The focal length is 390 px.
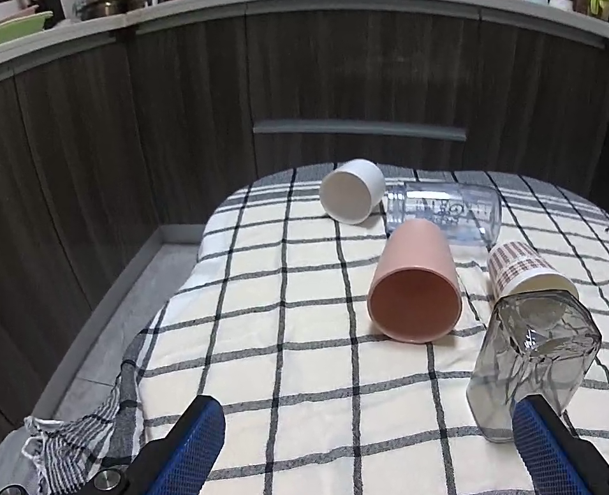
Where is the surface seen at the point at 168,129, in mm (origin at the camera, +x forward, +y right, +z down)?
(1134, -432, -371)

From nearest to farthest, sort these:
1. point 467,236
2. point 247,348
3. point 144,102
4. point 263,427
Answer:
point 263,427 → point 247,348 → point 467,236 → point 144,102

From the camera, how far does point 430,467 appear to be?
0.696 ft

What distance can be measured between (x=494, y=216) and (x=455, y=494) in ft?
0.94

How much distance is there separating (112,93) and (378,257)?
0.98 meters

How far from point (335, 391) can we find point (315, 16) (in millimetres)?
931

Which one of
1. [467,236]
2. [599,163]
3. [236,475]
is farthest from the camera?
[599,163]

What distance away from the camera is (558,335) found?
7.21 inches

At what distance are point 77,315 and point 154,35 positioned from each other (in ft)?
2.63

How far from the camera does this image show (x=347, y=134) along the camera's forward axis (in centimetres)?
105.2

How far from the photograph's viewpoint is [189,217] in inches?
51.50

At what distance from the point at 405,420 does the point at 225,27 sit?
3.410 feet

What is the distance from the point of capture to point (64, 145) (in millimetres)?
832

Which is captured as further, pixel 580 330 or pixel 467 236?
pixel 467 236

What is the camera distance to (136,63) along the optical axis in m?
1.02

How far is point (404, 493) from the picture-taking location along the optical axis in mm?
200

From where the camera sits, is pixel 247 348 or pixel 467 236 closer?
pixel 247 348

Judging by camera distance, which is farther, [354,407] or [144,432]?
[354,407]

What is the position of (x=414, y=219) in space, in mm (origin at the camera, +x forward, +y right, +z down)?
(367, 105, -28)

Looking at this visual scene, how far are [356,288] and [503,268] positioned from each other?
0.460 feet

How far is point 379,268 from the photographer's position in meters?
0.31

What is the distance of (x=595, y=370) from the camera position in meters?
0.26

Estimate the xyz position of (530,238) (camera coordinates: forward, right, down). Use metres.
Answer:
(0.432, 0.280, -0.017)
